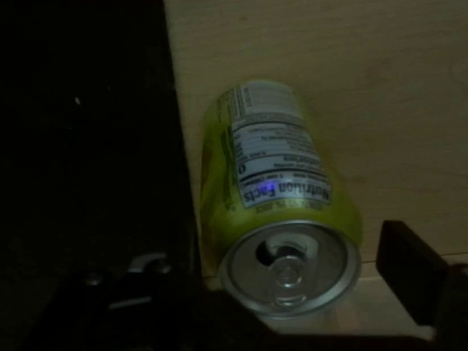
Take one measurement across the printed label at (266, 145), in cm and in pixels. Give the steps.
True size ≈ 3.6 cm
Endpoints: (234, 150), (312, 139)
Size in the image = √((312 − 234)² + (150 − 139)²) = 79 px
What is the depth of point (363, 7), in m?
0.215
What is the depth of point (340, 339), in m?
0.094
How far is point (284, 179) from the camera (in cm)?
16.0
